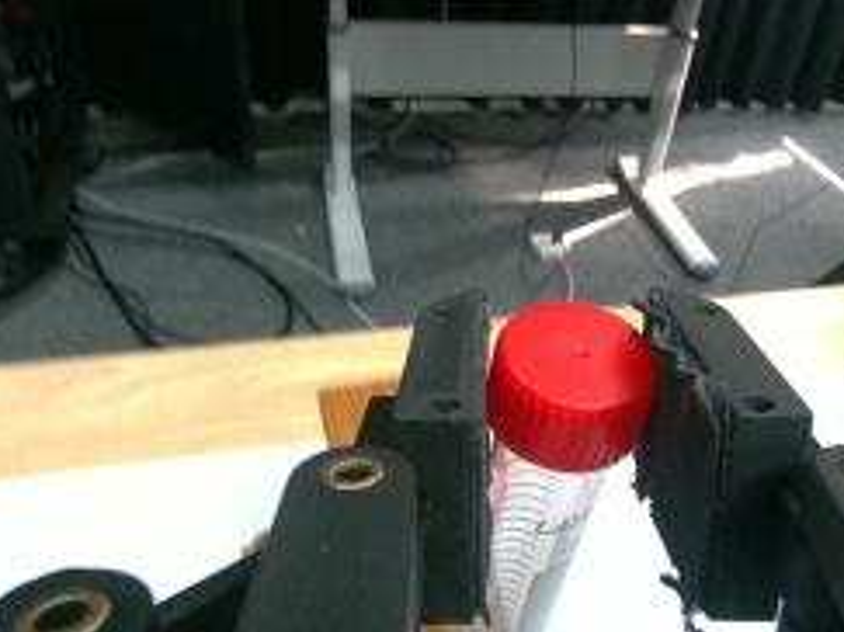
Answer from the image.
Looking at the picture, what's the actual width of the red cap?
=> 0.018 m
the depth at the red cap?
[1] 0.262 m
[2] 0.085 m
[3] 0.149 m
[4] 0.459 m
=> 2
